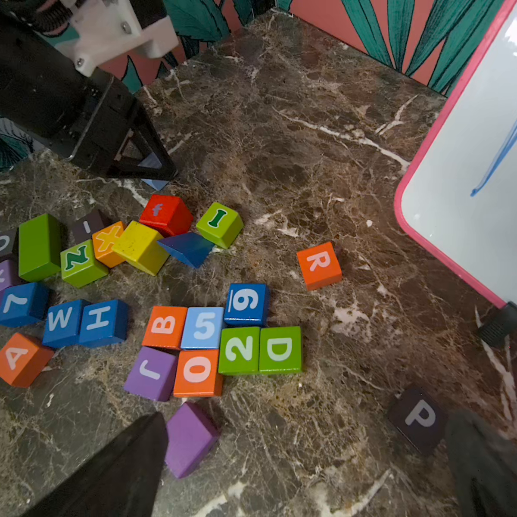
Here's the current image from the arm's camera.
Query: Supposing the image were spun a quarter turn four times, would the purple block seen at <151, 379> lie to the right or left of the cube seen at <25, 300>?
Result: right
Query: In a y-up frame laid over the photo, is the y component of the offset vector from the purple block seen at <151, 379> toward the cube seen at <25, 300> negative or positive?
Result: positive
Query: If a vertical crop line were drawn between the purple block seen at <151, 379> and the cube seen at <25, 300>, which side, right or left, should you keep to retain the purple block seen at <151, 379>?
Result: right
